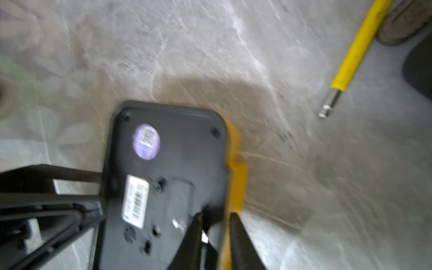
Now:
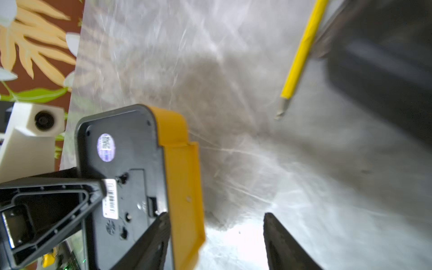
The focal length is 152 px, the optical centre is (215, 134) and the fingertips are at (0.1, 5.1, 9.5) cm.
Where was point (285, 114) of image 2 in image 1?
[333, 112]
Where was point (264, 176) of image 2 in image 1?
[293, 193]
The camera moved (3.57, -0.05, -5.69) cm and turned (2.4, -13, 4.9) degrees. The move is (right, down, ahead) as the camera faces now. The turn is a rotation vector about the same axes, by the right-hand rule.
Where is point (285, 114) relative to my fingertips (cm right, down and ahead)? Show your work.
Match in image 1: (333, 112)
Lens distortion: small
Corrected for the turn = (333, 112) rotated by (-2.4, 13, -4.9) degrees = (397, 100)
Parallax in x = 397 - 285 = 112 px
Pixels from centre = 397 - 215 = 182 px
Depth = (focal length × move right - pixels from centre × move ahead) / parallax = (152 × 3.57 - 182 × (-5.69)) / 112 = (542.64 - (-1035.58)) / 112 = 1578.22 / 112 = 14.1 cm
Right of the camera ≈ 6.6 cm
Down from the camera ≈ -1.7 cm
From the fingertips = (right, down, depth) - fingertips = (6.6, -1.7, 14.1) - (0.1, 5.1, 9.5) = (6.5, -6.8, 4.6) cm
Is that point where the fingertips would close? no
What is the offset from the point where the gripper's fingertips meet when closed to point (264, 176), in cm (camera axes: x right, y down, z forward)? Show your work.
Match in image 1: (293, 193)
Lens distortion: small
Corrected for the turn = (293, 193) rotated by (-2.4, 13, -4.9) degrees = (352, 201)
Parallax in x = 352 - 264 = 88 px
Pixels from centre = 352 - 215 = 137 px
Depth = (focal length × move right - pixels from centre × move ahead) / parallax = (152 × 3.57 - 137 × (-5.69)) / 88 = (542.64 - (-779.53)) / 88 = 1322.17 / 88 = 15.0 cm
Right of the camera ≈ 4.8 cm
Down from the camera ≈ 3.9 cm
From the fingertips = (right, down, depth) - fingertips = (4.8, 3.9, 15.0) - (0.1, 5.1, 9.5) = (4.7, -1.2, 5.5) cm
Is that point where the fingertips would close? no
